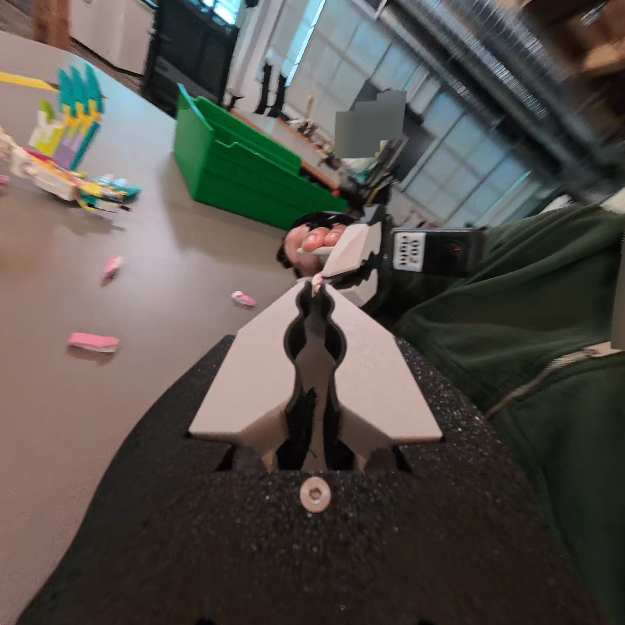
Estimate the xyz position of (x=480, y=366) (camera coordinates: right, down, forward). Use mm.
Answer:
(159, 50, 247)

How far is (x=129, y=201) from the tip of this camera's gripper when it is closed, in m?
0.292

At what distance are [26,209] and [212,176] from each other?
21.7 centimetres

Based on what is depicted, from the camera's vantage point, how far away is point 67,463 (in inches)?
5.08

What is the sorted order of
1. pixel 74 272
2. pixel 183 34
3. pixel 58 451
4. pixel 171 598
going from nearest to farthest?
pixel 171 598 < pixel 58 451 < pixel 74 272 < pixel 183 34

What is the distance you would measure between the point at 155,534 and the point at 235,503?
0.044 feet

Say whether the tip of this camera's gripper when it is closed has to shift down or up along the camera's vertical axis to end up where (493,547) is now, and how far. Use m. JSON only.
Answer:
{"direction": "down", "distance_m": 0.054}

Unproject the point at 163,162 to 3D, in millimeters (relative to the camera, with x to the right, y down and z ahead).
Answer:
(-250, -251, 439)

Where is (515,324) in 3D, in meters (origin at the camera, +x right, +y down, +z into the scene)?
(0.208, 0.012, 0.269)

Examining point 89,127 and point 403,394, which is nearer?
point 403,394

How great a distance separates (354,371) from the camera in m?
0.081

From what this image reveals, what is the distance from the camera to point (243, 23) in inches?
195.11

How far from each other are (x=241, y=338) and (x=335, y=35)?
273.93 inches

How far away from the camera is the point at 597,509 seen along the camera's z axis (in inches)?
6.36

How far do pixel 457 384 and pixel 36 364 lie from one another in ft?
1.040

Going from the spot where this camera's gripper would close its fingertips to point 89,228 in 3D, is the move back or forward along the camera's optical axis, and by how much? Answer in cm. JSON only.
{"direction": "forward", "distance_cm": 9.3}

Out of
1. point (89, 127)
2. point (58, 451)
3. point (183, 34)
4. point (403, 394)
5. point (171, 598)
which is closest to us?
point (171, 598)

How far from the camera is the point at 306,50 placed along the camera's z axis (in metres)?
4.992

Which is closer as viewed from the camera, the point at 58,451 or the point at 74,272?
the point at 58,451

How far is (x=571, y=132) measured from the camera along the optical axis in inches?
153.28

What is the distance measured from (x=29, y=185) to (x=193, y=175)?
7.56 inches

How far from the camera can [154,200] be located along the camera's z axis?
342 millimetres

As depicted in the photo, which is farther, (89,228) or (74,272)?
(89,228)

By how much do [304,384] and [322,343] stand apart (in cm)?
7.6

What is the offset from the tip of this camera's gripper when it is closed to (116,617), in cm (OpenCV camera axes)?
(-2.8, 5.8, -11.5)

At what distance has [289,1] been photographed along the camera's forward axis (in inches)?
189.55

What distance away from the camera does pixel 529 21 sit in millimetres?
3138
